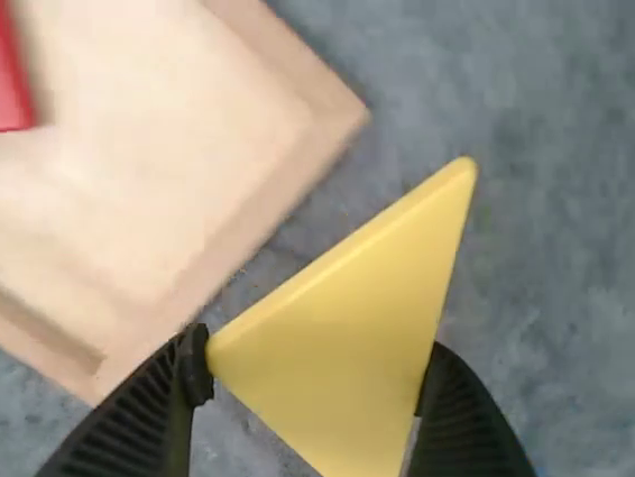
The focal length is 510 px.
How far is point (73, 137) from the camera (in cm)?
15.4
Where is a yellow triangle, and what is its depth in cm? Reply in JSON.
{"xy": [327, 356], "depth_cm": 12.3}
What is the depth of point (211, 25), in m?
0.145
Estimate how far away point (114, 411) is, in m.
0.097
